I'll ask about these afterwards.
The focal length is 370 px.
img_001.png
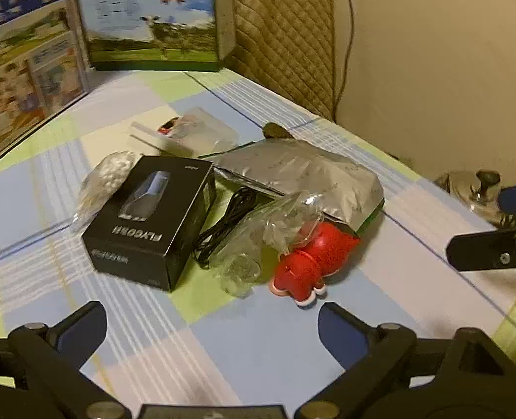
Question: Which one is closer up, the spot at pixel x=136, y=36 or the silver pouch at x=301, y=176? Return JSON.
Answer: {"result": "silver pouch at x=301, y=176"}

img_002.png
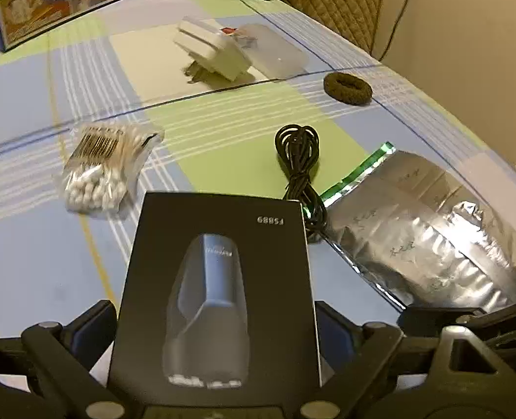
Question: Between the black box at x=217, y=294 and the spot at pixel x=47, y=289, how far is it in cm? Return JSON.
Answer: {"result_cm": 11.1}

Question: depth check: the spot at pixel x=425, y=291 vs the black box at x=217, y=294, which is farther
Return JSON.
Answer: {"result": "spot at pixel x=425, y=291"}

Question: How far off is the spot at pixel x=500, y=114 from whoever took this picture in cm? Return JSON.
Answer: {"result_cm": 72.0}

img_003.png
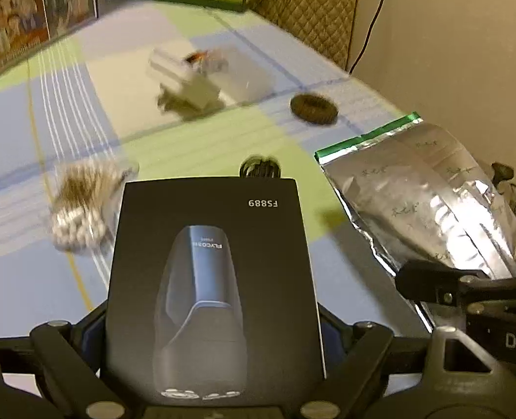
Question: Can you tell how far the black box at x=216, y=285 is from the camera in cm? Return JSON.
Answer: {"result_cm": 11.9}

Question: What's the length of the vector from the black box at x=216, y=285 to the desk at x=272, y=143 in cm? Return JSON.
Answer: {"result_cm": 24.6}

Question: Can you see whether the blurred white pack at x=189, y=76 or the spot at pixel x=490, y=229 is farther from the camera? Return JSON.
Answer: {"result": "blurred white pack at x=189, y=76"}

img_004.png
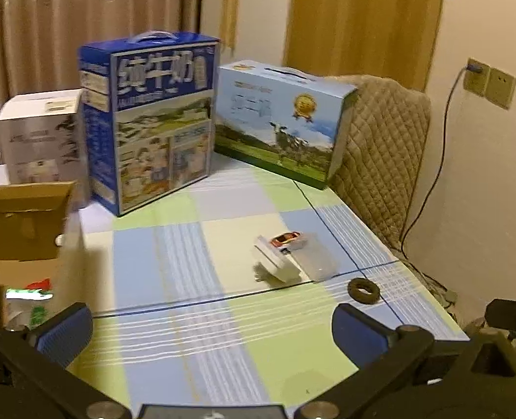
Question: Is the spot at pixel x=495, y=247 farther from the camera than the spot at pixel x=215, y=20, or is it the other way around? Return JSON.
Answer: {"result": "spot at pixel x=215, y=20"}

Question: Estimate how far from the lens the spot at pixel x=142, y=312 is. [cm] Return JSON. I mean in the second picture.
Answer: {"result_cm": 13.1}

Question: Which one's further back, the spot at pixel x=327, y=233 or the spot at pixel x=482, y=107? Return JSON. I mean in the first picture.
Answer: {"result": "spot at pixel x=482, y=107"}

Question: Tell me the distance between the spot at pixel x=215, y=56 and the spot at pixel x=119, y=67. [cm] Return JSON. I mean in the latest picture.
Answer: {"result_cm": 20.2}

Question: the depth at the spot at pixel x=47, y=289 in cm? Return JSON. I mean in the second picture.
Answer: {"result_cm": 18.0}

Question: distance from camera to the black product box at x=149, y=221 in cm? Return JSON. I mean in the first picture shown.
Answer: {"result_cm": 29.6}

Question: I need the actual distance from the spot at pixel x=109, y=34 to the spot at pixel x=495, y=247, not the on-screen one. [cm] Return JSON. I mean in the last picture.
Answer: {"result_cm": 160.9}

